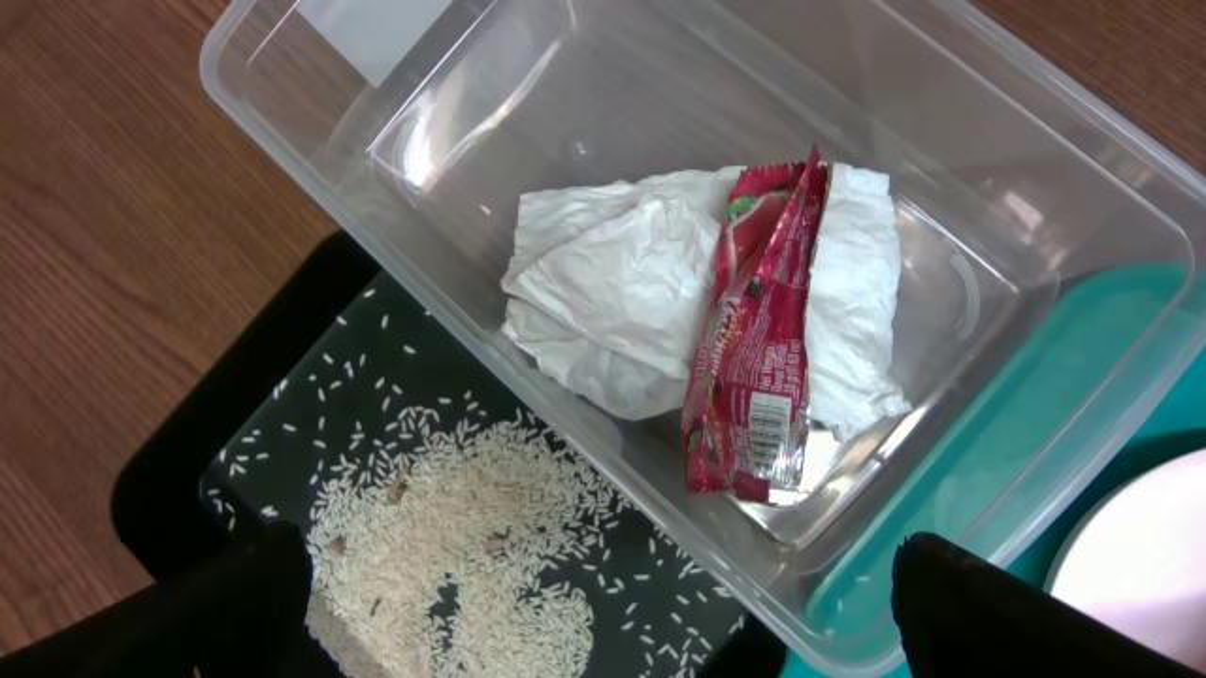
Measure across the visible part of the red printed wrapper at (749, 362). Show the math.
Real span ≈ 12.9 cm
Endpoints: (738, 495), (767, 168)
Span in the image = √((767 - 738)² + (495 - 168)²) = 328 px
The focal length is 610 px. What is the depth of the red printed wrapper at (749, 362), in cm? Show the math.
Depth = focal length · real span / span in the image = 610 · 12.9 / 328 = 24.0 cm
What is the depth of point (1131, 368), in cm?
18.2
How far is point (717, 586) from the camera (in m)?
0.283
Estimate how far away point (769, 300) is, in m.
0.234
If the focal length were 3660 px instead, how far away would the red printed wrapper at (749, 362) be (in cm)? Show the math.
Depth = focal length · real span / span in the image = 3660 · 12.9 / 328 = 143.9 cm
